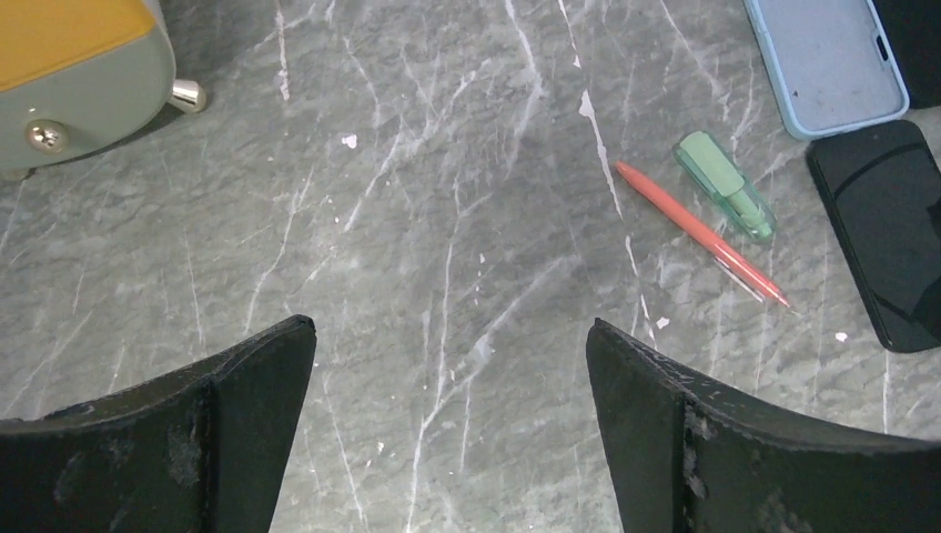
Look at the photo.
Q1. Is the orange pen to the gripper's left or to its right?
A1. right

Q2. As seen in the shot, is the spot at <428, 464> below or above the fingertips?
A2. below

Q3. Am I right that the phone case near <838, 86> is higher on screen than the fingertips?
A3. yes

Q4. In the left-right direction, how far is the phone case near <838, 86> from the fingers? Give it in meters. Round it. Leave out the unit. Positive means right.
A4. 0.26

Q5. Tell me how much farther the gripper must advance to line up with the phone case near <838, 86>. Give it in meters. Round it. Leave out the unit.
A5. 0.23

